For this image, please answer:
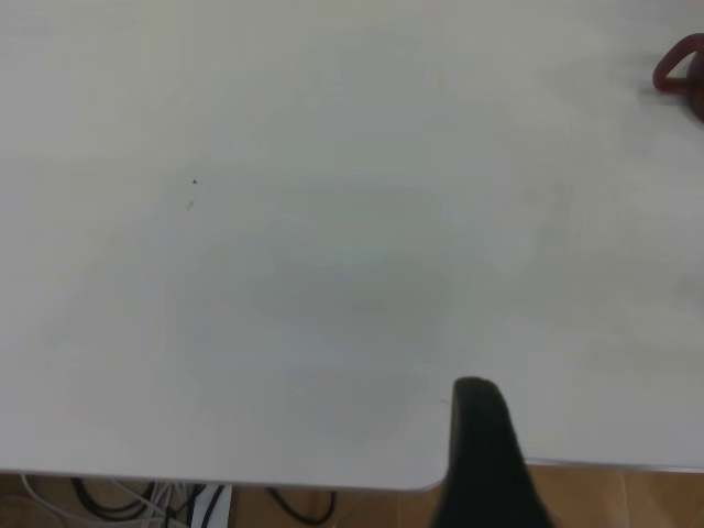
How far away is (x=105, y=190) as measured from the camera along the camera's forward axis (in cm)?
53.7

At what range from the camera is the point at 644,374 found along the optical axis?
477 millimetres

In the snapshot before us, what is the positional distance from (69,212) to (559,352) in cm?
38.5

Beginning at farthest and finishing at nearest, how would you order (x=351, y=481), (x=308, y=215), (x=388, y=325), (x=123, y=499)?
(x=123, y=499), (x=308, y=215), (x=388, y=325), (x=351, y=481)

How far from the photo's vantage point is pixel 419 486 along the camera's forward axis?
9.0 centimetres

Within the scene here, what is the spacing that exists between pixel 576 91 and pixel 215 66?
0.31 metres

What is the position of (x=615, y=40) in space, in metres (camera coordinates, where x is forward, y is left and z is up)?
(0.603, -0.227, 0.206)

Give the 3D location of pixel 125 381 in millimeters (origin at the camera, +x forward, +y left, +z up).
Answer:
(474, 163, -76)

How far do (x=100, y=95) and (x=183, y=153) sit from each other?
9.5 cm

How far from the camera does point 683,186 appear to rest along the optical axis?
1.773 feet

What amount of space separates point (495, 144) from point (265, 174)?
190 mm

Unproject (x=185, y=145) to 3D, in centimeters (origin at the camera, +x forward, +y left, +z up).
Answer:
(55.5, 14.3, 10.4)

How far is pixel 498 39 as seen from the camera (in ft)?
1.98

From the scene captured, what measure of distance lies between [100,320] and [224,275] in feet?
0.31

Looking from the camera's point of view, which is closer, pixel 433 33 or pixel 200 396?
pixel 200 396

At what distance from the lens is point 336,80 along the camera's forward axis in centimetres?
58.4

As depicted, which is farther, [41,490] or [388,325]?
[41,490]

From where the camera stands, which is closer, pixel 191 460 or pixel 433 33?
pixel 191 460

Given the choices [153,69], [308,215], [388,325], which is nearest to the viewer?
[388,325]

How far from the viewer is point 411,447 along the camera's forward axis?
45.2 centimetres

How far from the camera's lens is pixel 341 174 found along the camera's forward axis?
1.787 feet

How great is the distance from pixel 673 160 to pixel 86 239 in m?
0.47

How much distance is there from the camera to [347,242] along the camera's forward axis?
51.9 cm
